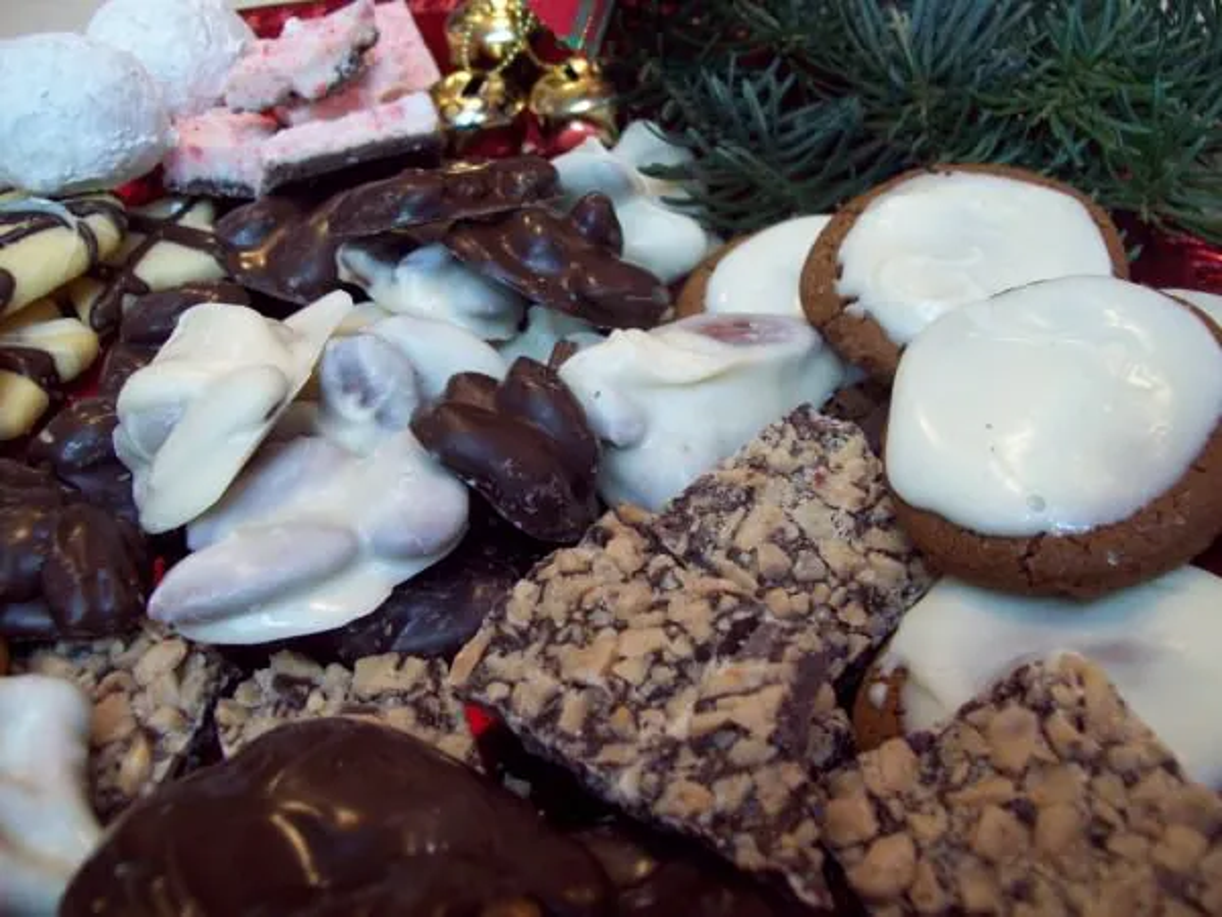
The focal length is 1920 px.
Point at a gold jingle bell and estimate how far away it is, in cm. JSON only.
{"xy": [475, 100], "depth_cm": 41.4}
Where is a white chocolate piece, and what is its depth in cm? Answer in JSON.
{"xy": [312, 541], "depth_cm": 29.1}
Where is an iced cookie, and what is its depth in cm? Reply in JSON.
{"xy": [943, 255], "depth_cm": 32.3}
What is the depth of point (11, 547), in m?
0.292
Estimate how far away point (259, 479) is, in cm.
30.5
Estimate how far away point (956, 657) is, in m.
0.286
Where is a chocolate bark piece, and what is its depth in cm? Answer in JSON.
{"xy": [671, 695], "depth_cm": 27.1}
